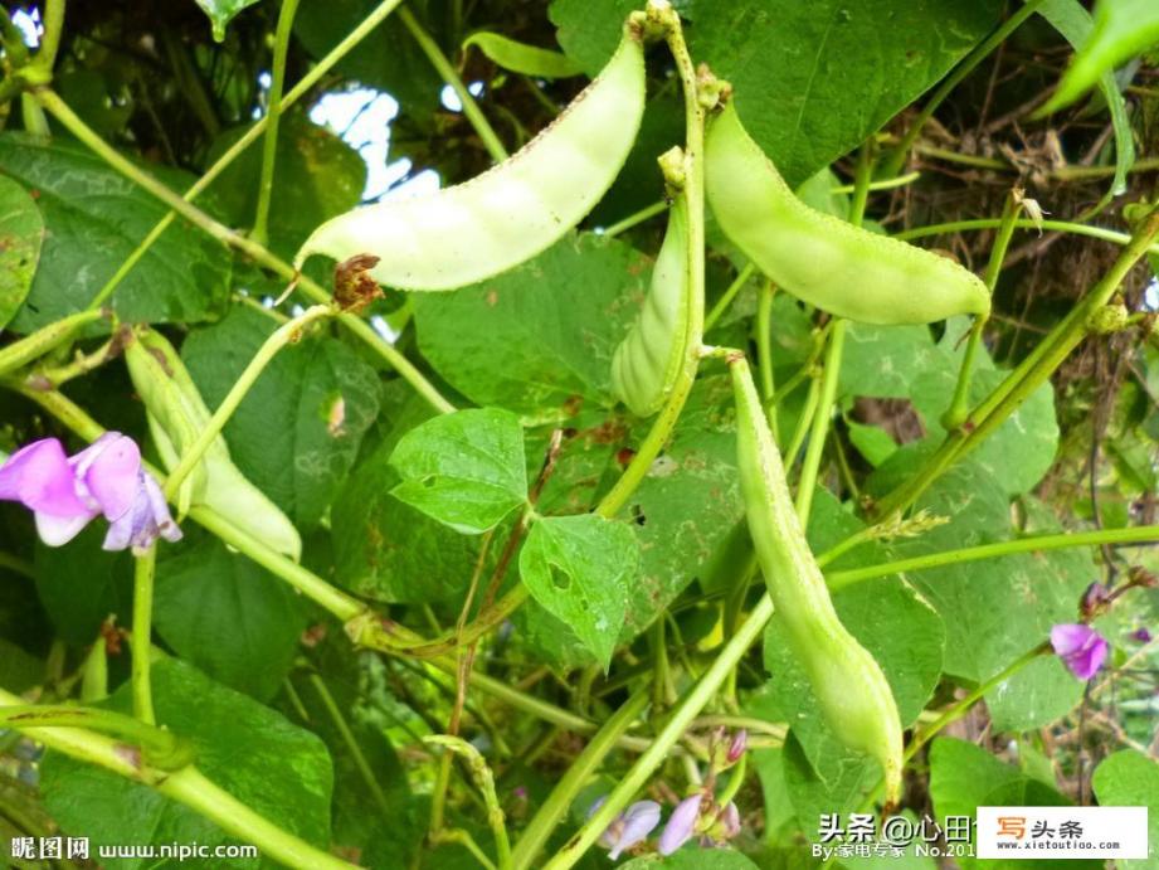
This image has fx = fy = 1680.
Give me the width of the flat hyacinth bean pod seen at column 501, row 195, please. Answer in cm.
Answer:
~1.9 centimetres
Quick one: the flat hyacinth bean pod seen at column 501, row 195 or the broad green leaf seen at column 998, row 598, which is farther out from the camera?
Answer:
the broad green leaf
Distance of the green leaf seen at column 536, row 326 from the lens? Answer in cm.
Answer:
~43.9 centimetres
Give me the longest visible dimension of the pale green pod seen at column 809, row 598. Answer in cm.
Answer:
~8.8 centimetres
